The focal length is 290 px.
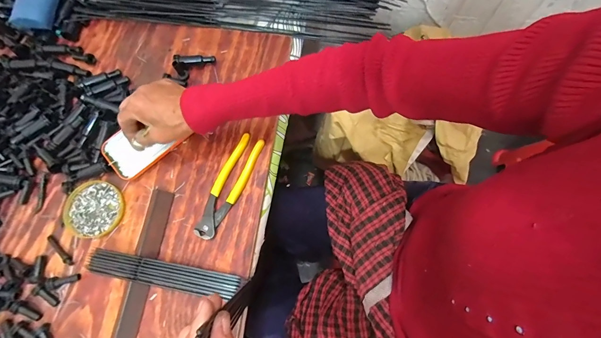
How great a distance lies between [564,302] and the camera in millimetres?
171

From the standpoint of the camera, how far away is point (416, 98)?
299mm

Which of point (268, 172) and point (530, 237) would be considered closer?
point (530, 237)

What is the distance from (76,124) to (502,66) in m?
0.554

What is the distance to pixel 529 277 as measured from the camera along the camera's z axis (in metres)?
0.193

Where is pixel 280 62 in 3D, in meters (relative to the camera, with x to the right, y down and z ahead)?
(-0.035, -0.186, 0.514)

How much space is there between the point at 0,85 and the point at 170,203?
1.223ft

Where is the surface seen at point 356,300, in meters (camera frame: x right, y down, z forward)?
(0.102, 0.239, 0.533)

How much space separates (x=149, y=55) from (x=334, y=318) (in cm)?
57.7

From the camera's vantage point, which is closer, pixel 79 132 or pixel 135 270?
pixel 135 270

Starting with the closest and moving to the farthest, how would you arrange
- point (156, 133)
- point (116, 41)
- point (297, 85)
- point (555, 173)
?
point (555, 173), point (297, 85), point (156, 133), point (116, 41)

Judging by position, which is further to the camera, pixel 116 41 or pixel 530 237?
pixel 116 41

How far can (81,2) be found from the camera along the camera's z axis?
0.530 m

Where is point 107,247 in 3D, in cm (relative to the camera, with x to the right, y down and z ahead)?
(-28.5, 11.5, 43.4)

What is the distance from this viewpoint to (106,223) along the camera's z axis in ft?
1.434

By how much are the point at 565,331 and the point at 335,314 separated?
0.415 m

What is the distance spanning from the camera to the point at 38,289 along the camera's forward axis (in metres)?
0.413

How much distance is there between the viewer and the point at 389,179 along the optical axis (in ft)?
1.766

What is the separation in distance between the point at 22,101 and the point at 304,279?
1006 millimetres

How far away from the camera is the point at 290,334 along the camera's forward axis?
0.568m

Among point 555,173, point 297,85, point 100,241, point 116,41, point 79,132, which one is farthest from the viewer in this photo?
point 116,41

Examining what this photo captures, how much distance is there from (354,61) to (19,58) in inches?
22.14

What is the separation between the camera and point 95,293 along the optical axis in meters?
0.419
